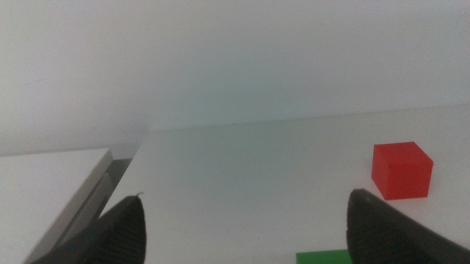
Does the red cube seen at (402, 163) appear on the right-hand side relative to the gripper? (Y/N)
Y.
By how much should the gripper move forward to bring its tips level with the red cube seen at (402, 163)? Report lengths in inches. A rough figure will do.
About 10 in.
